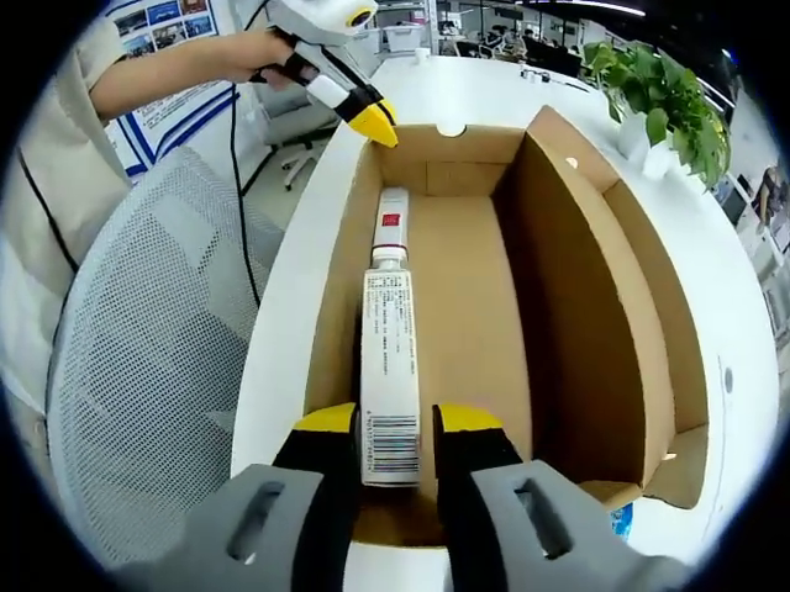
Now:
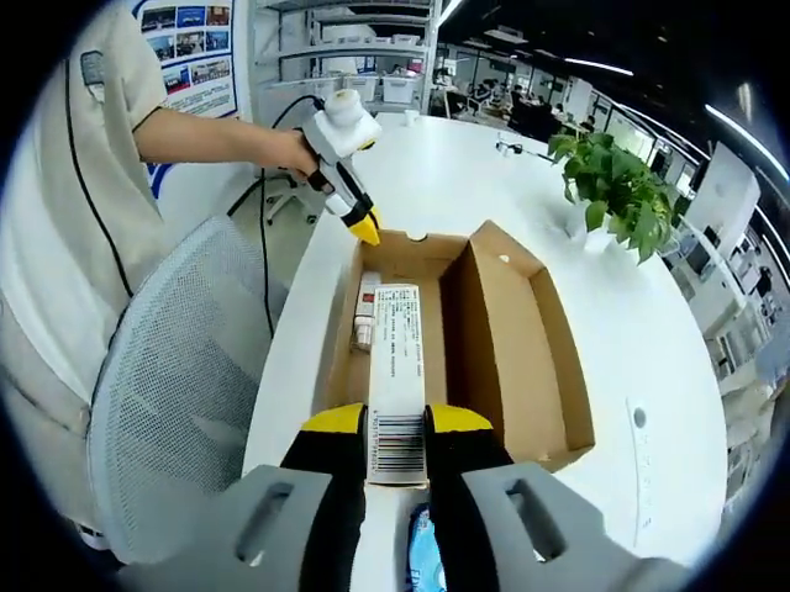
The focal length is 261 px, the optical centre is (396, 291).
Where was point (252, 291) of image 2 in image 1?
[231, 239]
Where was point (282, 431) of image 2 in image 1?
[273, 434]
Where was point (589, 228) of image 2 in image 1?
[652, 142]
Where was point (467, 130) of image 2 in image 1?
[484, 63]
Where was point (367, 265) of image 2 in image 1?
[387, 181]
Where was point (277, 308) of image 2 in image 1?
[268, 259]
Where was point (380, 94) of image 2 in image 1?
[386, 46]
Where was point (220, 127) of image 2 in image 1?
[172, 55]
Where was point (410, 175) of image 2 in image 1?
[431, 99]
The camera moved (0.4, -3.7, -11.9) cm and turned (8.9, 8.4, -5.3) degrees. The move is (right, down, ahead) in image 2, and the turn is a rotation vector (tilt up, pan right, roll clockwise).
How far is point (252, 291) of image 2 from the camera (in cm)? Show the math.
Same point in image 1: (231, 239)
Lens distortion: too large to triangulate
Estimated depth ~ 32.5 cm
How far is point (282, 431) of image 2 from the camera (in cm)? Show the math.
Same point in image 1: (273, 434)
Lens distortion: too large to triangulate
Estimated depth ~ 24.9 cm
